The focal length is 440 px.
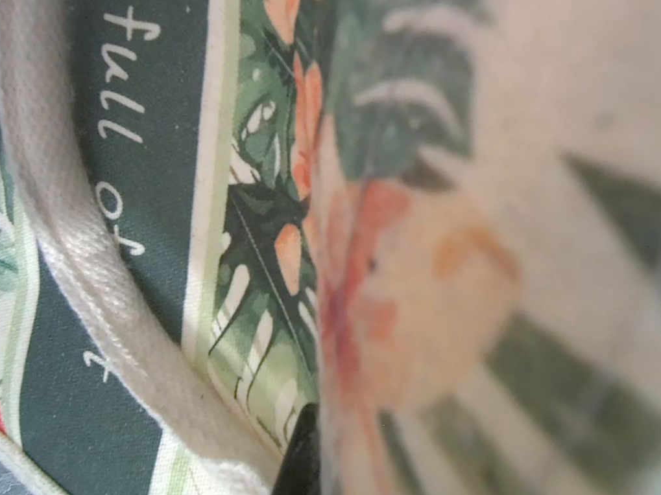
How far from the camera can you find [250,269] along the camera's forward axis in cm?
11.9

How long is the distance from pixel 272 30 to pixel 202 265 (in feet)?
0.216

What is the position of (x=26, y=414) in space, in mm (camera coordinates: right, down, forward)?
(-123, 62, 190)

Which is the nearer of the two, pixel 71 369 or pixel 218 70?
pixel 218 70

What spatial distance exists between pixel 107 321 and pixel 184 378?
31 mm

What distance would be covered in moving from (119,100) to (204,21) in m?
0.039

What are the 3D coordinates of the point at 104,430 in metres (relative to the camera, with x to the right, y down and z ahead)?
(-0.080, 0.059, 0.166)

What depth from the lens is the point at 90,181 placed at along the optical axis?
5.65 inches

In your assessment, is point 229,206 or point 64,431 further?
point 64,431

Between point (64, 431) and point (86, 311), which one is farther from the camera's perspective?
point (64, 431)

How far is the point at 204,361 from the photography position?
13.8cm

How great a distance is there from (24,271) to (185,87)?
0.116m

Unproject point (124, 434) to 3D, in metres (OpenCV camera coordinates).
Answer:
(-0.071, 0.059, 0.161)

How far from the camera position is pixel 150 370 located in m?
0.141

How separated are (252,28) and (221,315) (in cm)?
7.5

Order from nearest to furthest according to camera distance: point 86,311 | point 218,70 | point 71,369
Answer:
point 218,70 < point 86,311 < point 71,369

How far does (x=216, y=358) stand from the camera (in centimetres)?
13.4

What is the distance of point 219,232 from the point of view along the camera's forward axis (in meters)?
0.122

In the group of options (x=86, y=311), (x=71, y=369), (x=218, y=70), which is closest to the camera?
(x=218, y=70)

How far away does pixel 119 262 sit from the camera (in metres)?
0.145

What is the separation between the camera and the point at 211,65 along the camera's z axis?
4.30 inches

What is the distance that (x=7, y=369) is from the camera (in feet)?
0.639
